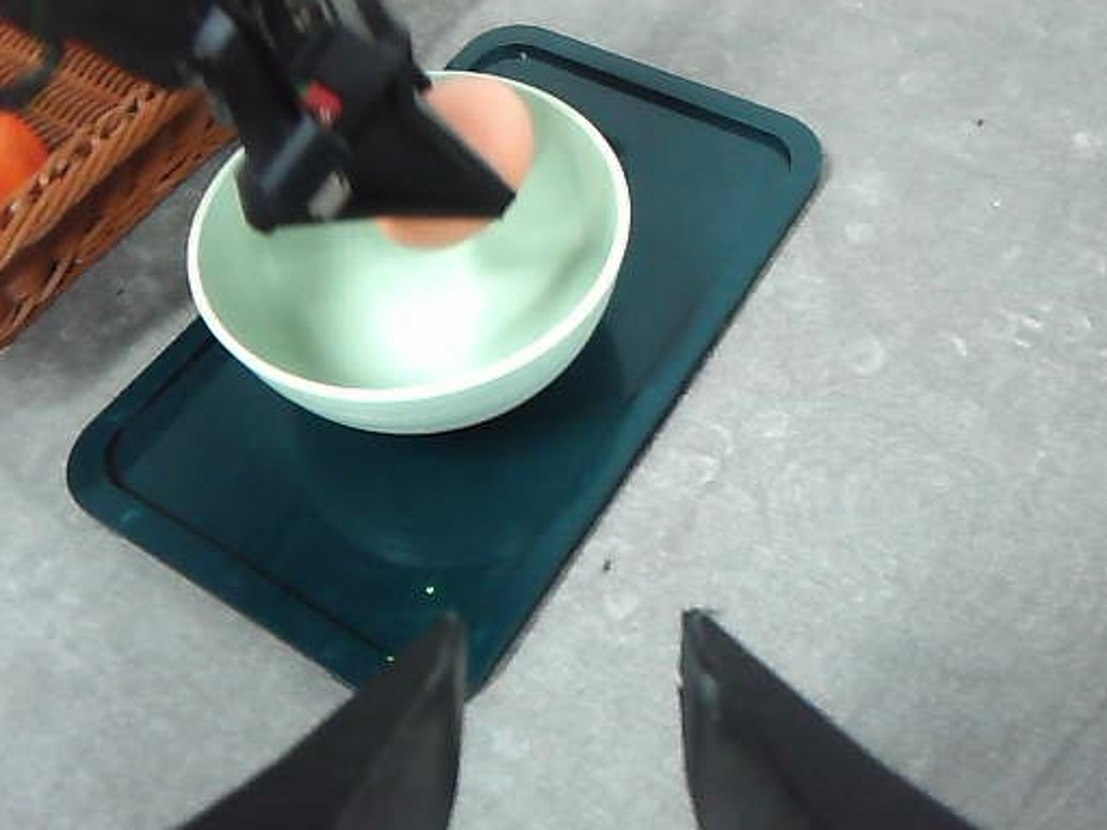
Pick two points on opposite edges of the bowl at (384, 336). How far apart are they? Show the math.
True span ≈ 12.6 cm
Opposite edges: (209, 328), (628, 215)
Span in pixels = √((628 − 209)² + (328 − 215)²) = 434 px
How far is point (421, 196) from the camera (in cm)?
27.8
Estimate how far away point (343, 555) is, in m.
0.305
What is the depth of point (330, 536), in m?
0.309
